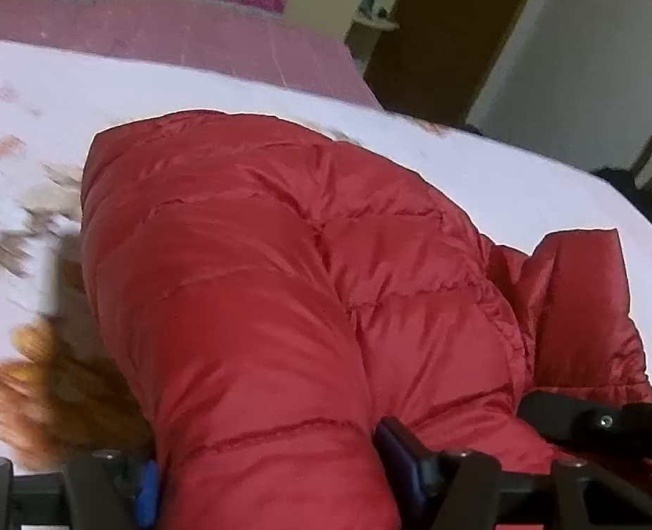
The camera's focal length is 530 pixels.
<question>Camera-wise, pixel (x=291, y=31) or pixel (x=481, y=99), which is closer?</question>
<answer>pixel (x=291, y=31)</answer>
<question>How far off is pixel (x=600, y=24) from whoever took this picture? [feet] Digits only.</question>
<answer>8</answer>
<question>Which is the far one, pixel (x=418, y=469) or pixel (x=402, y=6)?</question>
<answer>pixel (x=402, y=6)</answer>
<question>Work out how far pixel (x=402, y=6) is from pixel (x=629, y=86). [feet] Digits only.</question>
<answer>4</answer>
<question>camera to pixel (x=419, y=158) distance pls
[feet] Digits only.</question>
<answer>2</answer>
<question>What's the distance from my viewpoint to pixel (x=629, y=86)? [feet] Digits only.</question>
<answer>8</answer>
